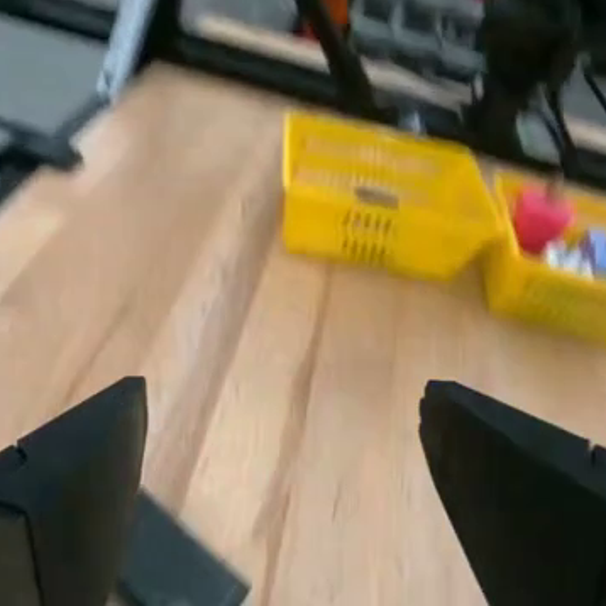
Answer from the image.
Input: From the fingertips, how far forward (along the gripper axis) is the yellow tray at column 366, row 217 in centimetres?
Output: About 26.0 cm.
Input: Align with the yellow tray at column 366, row 217: left or right?
Output: It's right for the yellow tray at column 366, row 217.
